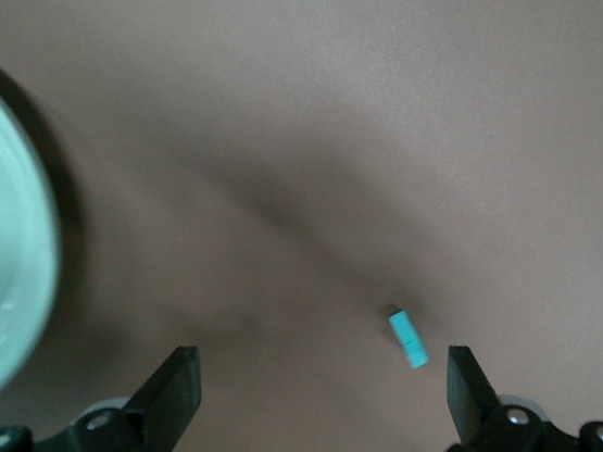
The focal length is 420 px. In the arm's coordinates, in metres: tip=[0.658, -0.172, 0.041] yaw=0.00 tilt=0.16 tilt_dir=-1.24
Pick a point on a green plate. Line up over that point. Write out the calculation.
Green plate: at (29, 246)
Spot straight below the gripper: (325, 297)
Offset right in the image: about -0.129 m
Offset up in the image: about 0.037 m
Image right, in the arm's axes = (cos(yaw), sin(yaw)) = (cos(0.00), sin(0.00)) = (1.000, 0.000)
Image up, in the arm's axes = (-sin(yaw), cos(yaw)) = (0.000, 1.000)
Move = offset right * image right + offset up * image up = -0.129 * (1.000, 0.000) + 0.037 * (0.000, 1.000) = (-0.129, 0.037) m
New position = tip + move = (0.658, -0.172) + (-0.129, 0.037) = (0.529, -0.135) m
Length of the move = sqrt((-0.129)^2 + 0.037^2) = 0.134 m
Lined up before the move (within 0.02 m)? 0.134 >= 0.02, so no
